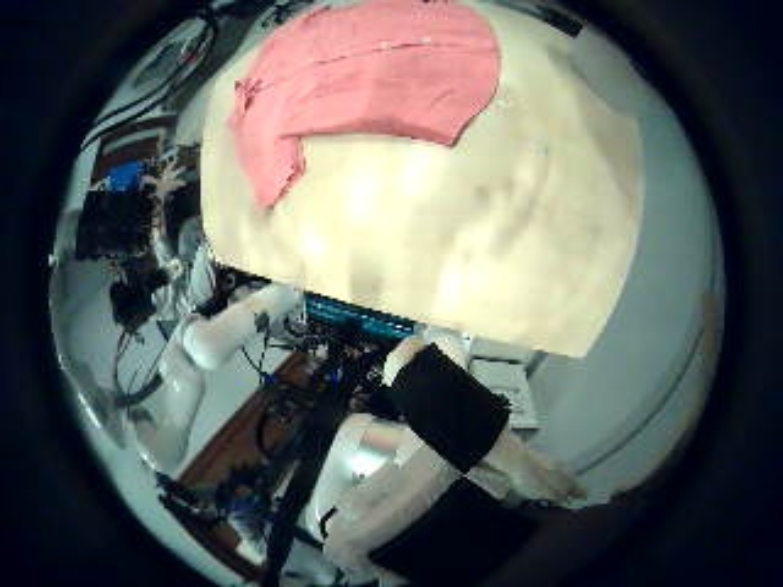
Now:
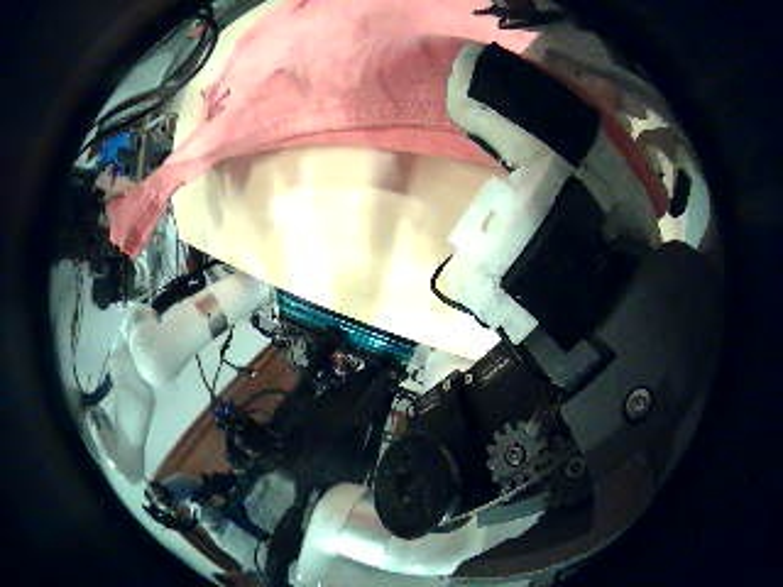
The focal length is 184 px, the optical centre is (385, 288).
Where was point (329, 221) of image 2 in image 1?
[344, 242]
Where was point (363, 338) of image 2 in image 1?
[373, 326]
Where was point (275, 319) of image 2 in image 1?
[303, 320]
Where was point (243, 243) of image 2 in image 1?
[280, 260]
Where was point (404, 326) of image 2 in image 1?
[400, 308]
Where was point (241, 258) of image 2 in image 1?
[277, 271]
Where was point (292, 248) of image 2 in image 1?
[320, 261]
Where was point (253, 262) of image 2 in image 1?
[288, 274]
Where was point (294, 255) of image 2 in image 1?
[321, 266]
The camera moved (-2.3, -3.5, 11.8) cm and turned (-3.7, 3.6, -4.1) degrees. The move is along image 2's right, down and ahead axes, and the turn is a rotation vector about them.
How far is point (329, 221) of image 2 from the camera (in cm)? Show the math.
Match in image 1: (344, 242)
Lens distortion: small
With the camera's turn undone = (344, 242) rotated by (3.7, -3.6, 4.1) degrees = (335, 225)
Parallax in x = 335 - 329 = 6 px, too small to triangulate
Depth ≈ 21.5 cm
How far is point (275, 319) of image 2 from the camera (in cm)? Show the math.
Match in image 1: (303, 320)
Lens distortion: too large to triangulate
Depth ≈ 42.6 cm
